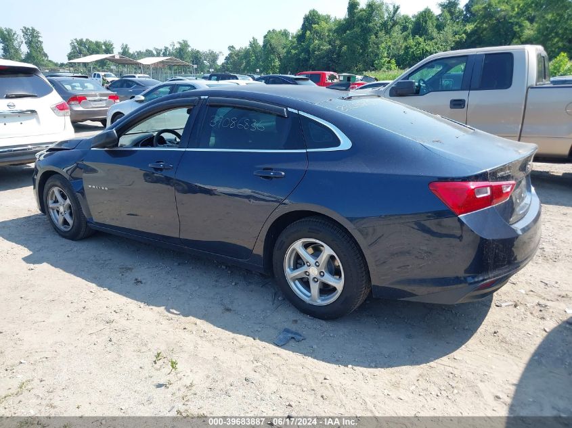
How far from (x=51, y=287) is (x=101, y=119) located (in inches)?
413

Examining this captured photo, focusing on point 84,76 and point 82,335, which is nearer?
point 82,335

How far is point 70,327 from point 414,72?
6.47 m

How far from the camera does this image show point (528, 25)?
42.2 m

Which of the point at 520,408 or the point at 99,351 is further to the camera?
the point at 99,351

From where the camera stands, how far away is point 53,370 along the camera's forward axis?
9.42ft

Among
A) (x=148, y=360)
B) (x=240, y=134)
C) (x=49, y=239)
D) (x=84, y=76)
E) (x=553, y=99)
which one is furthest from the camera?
(x=84, y=76)

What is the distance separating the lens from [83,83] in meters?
13.5

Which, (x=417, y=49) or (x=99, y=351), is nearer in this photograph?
(x=99, y=351)

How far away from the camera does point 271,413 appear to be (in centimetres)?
249

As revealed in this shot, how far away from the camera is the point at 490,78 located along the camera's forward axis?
683 centimetres

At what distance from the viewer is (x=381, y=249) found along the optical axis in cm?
295

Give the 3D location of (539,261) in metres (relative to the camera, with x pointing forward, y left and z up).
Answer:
(4.26, -2.36, -0.44)

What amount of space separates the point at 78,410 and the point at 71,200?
112 inches

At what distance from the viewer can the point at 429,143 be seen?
3.12m

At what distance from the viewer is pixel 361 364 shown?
9.48 feet

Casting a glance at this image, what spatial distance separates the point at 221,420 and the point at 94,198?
2.94 meters

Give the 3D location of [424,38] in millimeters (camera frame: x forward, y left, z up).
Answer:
(53438, -16164, 20421)

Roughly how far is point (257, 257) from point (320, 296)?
0.59 m

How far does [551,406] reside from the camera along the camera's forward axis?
2467 mm

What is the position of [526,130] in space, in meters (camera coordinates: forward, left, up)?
(6.59, -3.45, 1.20)

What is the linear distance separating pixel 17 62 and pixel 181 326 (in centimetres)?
658

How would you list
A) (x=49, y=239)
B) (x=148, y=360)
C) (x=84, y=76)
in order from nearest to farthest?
(x=148, y=360)
(x=49, y=239)
(x=84, y=76)
